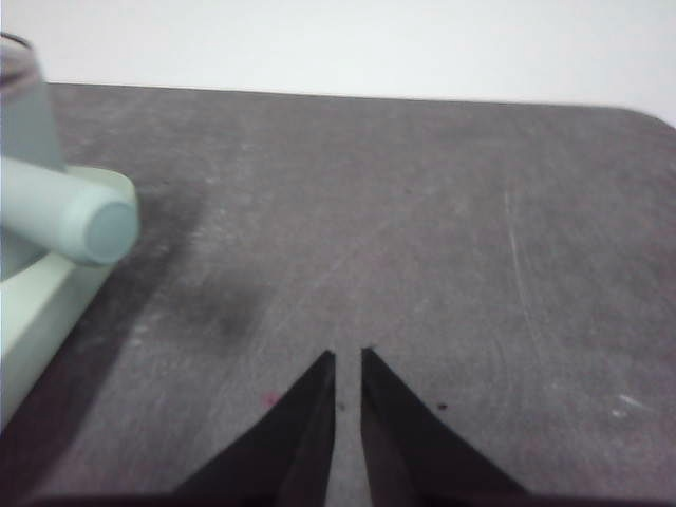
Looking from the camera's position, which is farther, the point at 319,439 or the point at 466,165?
the point at 466,165

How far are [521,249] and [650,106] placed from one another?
47.6 cm

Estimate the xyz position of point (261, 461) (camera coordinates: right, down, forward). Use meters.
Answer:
(-0.013, 0.032, 0.074)

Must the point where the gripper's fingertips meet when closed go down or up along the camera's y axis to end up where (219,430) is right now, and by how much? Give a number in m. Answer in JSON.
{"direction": "down", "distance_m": 0.058}

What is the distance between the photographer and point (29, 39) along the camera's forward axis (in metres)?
0.646

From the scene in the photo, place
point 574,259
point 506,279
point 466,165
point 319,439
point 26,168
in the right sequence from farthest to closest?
point 466,165 > point 574,259 > point 506,279 > point 26,168 > point 319,439

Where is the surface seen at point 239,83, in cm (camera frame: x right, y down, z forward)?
(-15.2, -23.9, 67.9)

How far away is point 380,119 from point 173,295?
391mm

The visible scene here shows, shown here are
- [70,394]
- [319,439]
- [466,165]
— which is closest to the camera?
[319,439]

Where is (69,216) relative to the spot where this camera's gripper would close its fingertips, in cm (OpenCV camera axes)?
(-9.9, -4.2, 4.7)

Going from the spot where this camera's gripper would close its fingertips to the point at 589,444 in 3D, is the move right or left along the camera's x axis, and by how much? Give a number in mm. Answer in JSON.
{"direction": "right", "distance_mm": 120}

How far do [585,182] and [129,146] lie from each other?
473 mm

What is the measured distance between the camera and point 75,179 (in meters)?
0.183

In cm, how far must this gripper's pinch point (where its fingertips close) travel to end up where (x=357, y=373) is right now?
15.0

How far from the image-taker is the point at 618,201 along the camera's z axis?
45.5 cm

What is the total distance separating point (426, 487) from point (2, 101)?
0.242 m

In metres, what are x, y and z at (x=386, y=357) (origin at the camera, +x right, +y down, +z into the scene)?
(0.023, 0.062, 0.279)

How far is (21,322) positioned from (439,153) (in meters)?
0.424

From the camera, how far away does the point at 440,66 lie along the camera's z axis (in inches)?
26.16

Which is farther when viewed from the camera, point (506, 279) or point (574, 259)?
point (574, 259)

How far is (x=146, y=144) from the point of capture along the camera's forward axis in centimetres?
51.2

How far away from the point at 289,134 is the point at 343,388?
369mm

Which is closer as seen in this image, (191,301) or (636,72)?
(191,301)

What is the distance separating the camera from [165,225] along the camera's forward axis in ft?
1.255

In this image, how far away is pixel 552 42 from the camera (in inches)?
25.38

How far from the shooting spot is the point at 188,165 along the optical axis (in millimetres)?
475

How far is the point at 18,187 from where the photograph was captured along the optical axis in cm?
18.8
